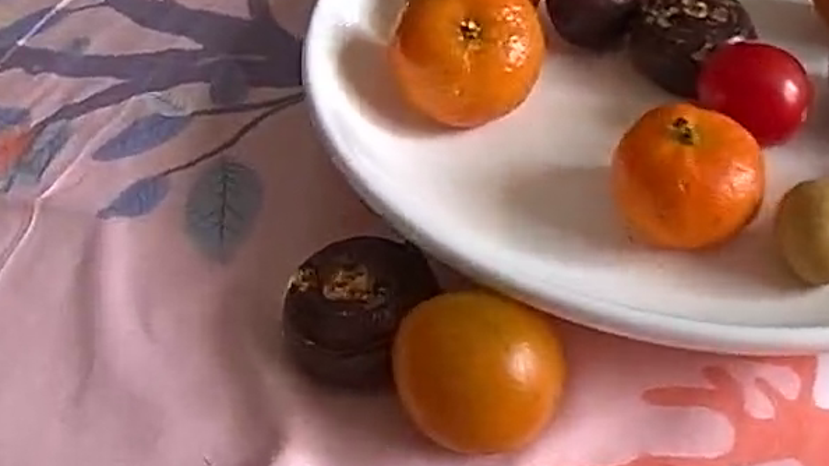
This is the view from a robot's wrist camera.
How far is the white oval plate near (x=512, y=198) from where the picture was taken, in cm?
23.5cm
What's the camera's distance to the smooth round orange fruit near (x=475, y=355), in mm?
177mm
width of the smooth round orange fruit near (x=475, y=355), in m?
0.037m
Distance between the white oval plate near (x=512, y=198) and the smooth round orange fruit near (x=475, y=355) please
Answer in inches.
2.7in
